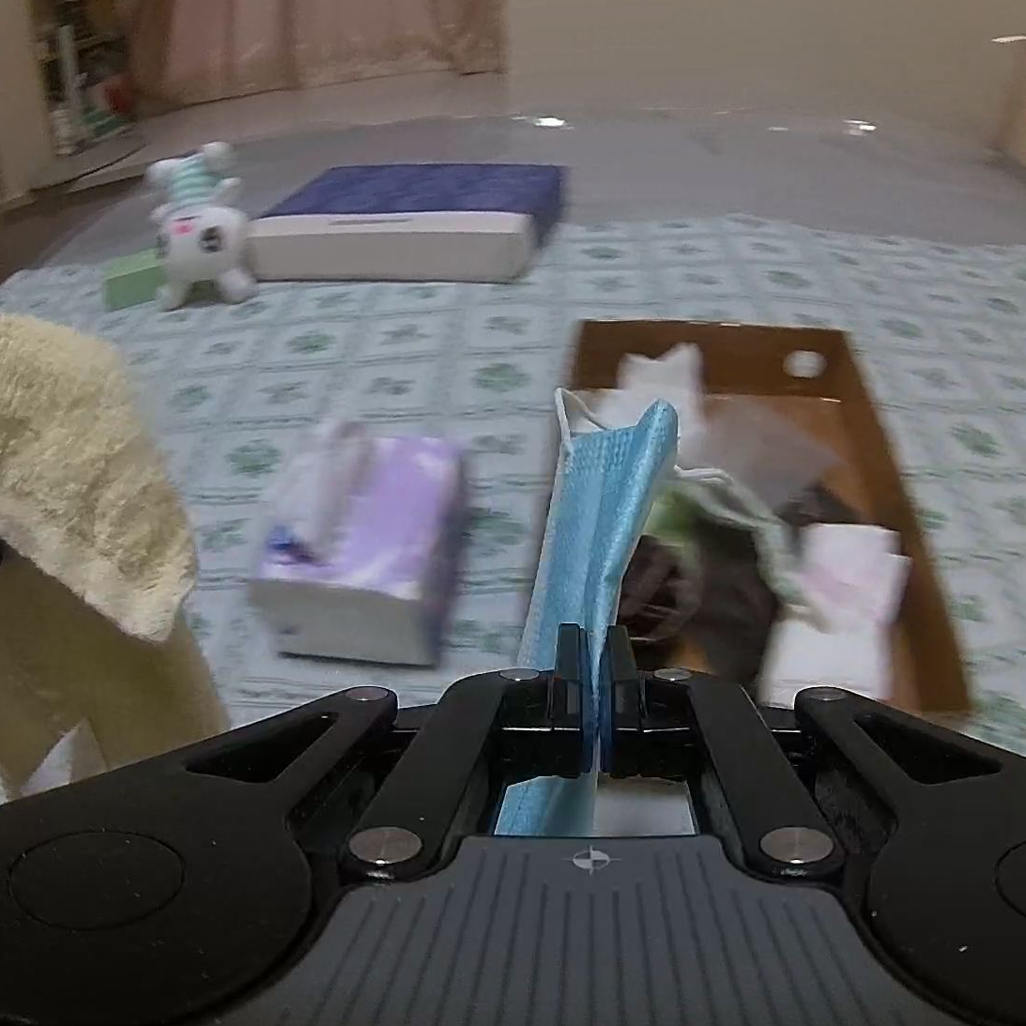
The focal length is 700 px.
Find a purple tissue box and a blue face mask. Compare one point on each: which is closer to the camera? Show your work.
Purple tissue box: pixel (380, 598), depth ≈ 34.0 cm
Blue face mask: pixel (609, 475), depth ≈ 17.3 cm
Compare the depths: 17.3 < 34.0
Answer: blue face mask
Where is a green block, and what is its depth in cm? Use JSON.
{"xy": [134, 276], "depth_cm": 72.4}
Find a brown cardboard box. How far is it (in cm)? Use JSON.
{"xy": [744, 361], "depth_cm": 55.3}
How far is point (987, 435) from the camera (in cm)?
55.5
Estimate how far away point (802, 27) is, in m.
1.29
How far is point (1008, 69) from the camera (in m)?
1.30
